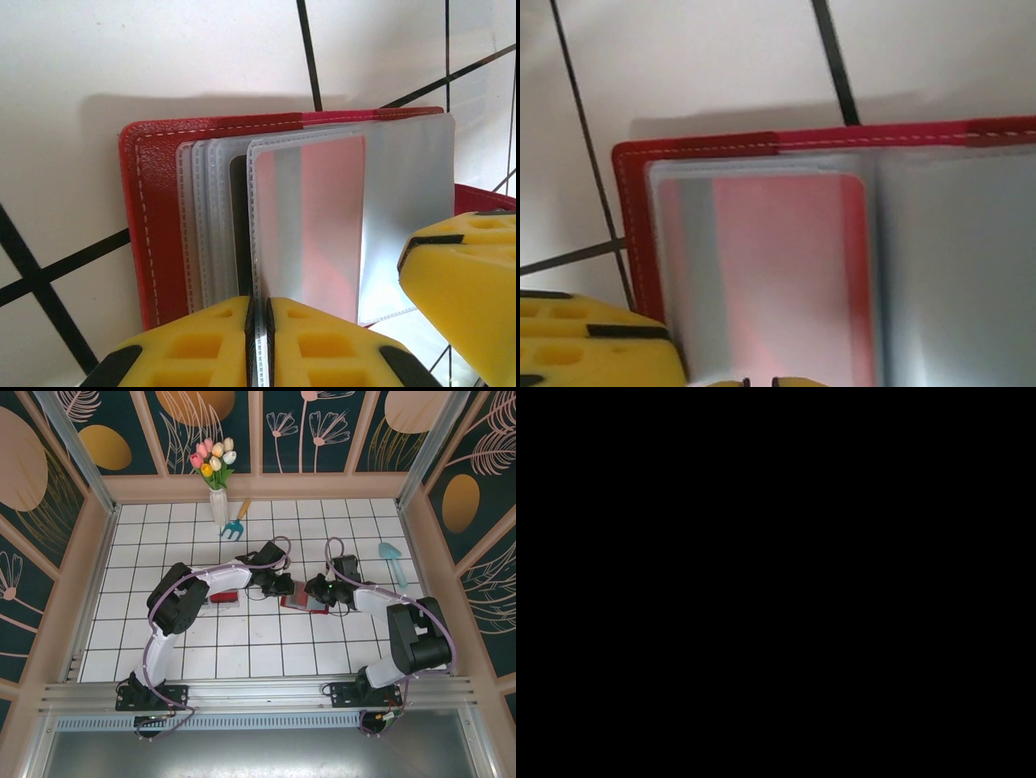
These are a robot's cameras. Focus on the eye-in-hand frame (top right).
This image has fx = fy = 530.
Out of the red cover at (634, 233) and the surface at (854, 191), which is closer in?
The surface at (854, 191) is in front.
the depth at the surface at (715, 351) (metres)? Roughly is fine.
I'd say 0.14 m.
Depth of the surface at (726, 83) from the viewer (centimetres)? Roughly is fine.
Maybe 13 cm.
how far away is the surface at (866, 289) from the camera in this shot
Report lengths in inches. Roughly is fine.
The camera is 4 in from the surface at (866, 289).
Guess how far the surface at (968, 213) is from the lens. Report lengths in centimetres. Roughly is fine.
The depth is 10 cm.
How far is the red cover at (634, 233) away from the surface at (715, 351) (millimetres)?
45 mm
